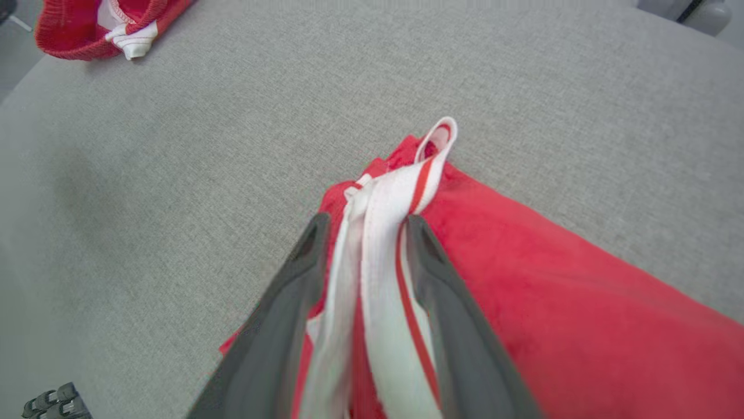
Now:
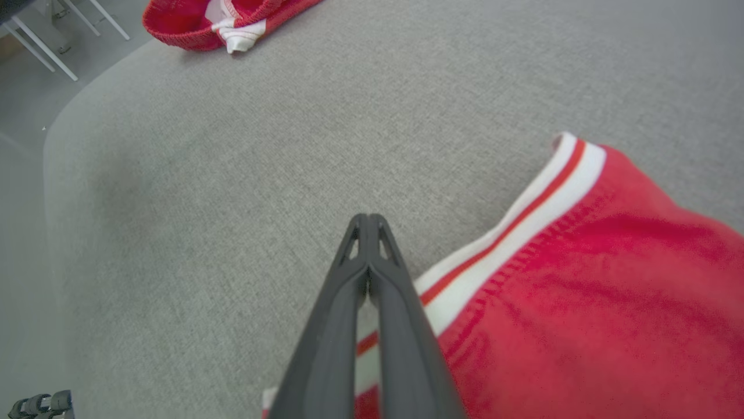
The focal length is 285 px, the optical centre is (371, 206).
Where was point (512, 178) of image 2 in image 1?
[362, 149]
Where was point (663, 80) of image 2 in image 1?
[491, 42]
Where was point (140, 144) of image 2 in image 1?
[68, 161]
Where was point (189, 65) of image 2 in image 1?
[94, 75]
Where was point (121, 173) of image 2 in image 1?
[58, 191]
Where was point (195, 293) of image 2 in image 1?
[142, 277]
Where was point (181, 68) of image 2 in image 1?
[88, 80]
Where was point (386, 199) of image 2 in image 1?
[273, 180]
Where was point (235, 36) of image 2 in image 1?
[130, 44]
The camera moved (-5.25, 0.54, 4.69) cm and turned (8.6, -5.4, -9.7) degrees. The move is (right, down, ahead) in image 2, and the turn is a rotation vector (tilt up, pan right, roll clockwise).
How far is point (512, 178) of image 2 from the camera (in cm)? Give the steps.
Same point in image 1: (362, 149)
Lens distortion: small
Corrected for the turn = (362, 149) rotated by (-8.6, 5.4, 9.7) degrees = (395, 194)
Disparity in x = 395 - 512 = -117 px
Pixels from centre = 395 - 371 = 24 px
Depth = (focal length * move right - pixels from centre * move ahead) / disparity = (285 * (-5.25) - 24 * 4.69) / (-117) = (-1496.25 - 112.56) / (-117) = -1608.81 / (-117) = 13.8 cm
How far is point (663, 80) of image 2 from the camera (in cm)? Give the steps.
Same point in image 1: (491, 42)
Lens distortion: too large to triangulate
Depth by eye ≈ 16.1 cm
